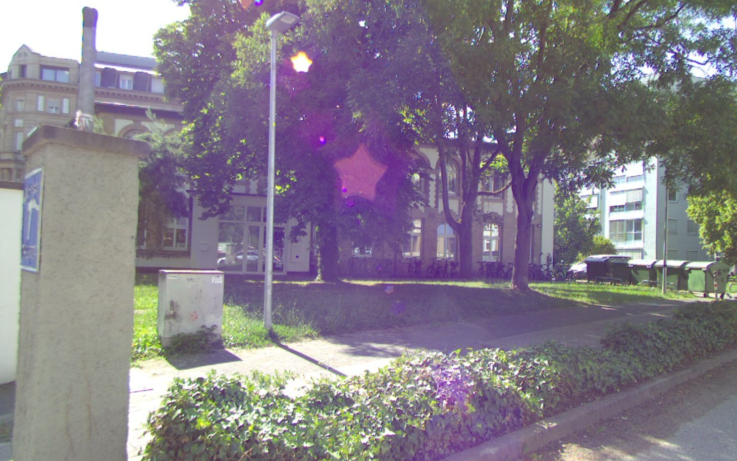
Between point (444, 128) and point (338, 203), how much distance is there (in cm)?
564

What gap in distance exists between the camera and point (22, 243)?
1519 inches

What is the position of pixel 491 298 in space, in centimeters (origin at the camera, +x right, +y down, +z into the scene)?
(322, 172, 1317)

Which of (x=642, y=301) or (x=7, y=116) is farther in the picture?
(x=7, y=116)

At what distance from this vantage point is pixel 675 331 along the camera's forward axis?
6607mm

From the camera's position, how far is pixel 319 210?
44.5 ft

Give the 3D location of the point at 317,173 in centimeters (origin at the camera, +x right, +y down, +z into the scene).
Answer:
(-137, -148, 1338)

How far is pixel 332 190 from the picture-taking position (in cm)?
1333

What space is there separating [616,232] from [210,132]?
160 ft

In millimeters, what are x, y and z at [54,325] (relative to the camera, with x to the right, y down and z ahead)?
(-4446, 1300, 7057)

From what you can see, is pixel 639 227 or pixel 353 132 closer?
pixel 353 132

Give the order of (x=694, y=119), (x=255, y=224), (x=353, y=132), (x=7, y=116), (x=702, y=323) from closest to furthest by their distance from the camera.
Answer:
(x=702, y=323)
(x=694, y=119)
(x=353, y=132)
(x=255, y=224)
(x=7, y=116)

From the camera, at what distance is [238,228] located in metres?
25.8

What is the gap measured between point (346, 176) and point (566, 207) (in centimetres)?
3592

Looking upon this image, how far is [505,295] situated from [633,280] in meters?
13.5

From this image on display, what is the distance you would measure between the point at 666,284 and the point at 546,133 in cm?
1322

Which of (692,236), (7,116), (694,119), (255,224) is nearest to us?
(694,119)

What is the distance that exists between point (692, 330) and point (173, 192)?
63.3 ft

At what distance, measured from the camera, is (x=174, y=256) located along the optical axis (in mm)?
24029

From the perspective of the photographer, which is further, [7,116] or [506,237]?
[7,116]

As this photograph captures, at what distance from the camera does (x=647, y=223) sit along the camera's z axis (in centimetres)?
5170

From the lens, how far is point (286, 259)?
24.5 metres

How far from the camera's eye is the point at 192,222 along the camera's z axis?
23.3 metres
